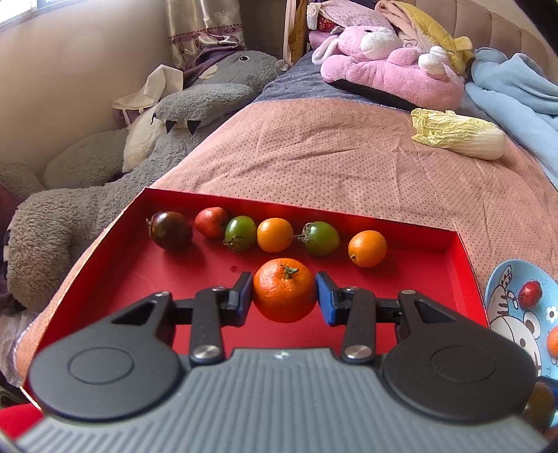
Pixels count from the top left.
**Question:** If the robot grabbed the grey plush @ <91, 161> when it meant to grab the green tomato @ <241, 230>, did it err to the left or right?
**Answer:** left

**Question:** If someone wrongly assumed the grey plush and the red fruit @ <212, 221> were equally far from the camera, would they underestimate or overestimate how big the red fruit @ <212, 221> is compared with the grey plush?
**Answer:** overestimate

**Question:** To make the green tomato @ <241, 230> bump the grey plush by a sideways shove, should the shove go leftward or rightward, as the camera sees it?
**Answer:** leftward

